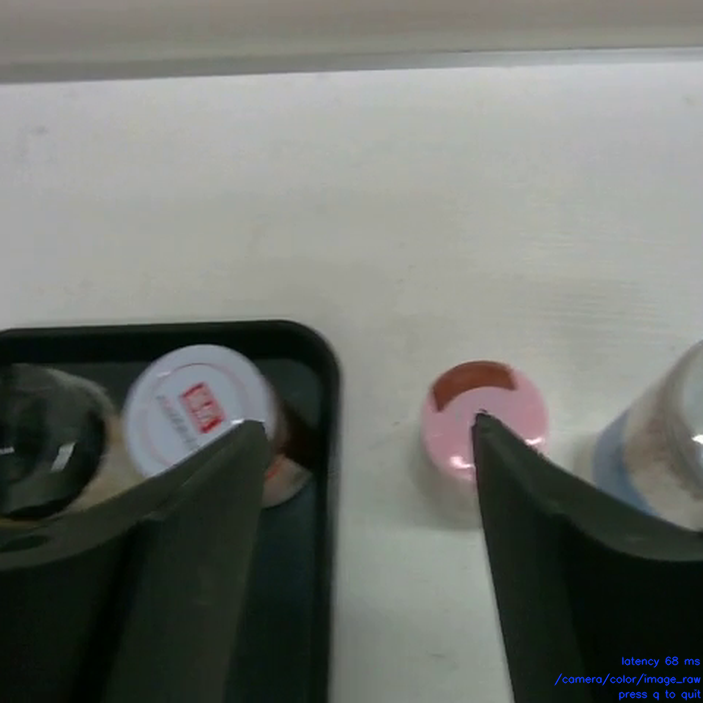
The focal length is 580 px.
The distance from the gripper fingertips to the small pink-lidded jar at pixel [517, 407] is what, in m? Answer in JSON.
{"value_m": 0.081}

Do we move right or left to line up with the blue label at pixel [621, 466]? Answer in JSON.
{"value": "right"}

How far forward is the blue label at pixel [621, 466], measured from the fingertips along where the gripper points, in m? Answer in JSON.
{"value_m": 0.026}

